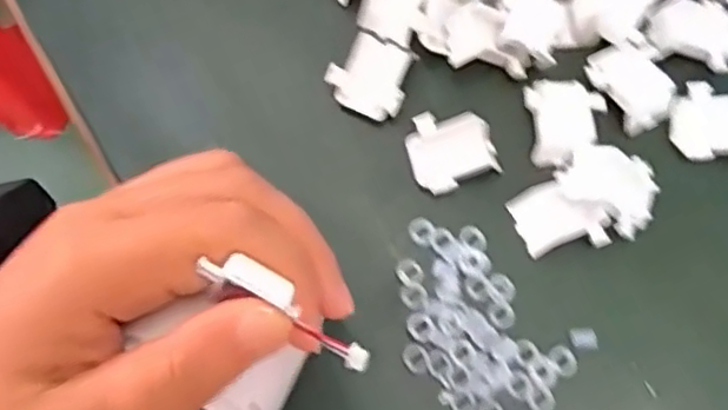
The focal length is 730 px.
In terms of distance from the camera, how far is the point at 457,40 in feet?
0.958

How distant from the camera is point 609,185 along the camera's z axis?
0.896 feet

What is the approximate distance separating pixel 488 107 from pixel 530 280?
0.235ft

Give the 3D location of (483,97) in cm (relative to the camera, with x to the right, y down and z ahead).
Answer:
(4.9, -4.4, 29.2)

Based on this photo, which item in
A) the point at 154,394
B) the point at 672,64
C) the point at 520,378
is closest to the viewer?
the point at 154,394

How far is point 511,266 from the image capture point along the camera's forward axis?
27.6cm

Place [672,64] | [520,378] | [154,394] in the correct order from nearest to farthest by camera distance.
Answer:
[154,394], [520,378], [672,64]

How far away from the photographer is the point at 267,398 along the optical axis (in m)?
0.222

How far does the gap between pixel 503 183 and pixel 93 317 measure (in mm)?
159

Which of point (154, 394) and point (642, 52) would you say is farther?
point (642, 52)

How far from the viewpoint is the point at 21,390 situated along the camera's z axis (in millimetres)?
191

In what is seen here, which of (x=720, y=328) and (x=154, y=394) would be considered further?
(x=720, y=328)

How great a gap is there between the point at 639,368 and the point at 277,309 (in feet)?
0.478

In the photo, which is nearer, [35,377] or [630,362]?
[35,377]

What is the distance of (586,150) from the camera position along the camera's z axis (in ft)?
0.898

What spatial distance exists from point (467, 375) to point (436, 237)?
0.052 m

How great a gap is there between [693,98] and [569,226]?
0.075m

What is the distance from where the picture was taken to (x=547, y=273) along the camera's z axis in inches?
10.81

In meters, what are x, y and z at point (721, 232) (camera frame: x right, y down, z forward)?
(0.139, 0.011, 0.275)

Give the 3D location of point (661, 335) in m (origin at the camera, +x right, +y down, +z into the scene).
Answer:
(0.111, 0.048, 0.266)

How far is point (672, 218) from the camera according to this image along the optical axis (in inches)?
10.84

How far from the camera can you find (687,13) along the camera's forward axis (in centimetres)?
29.2
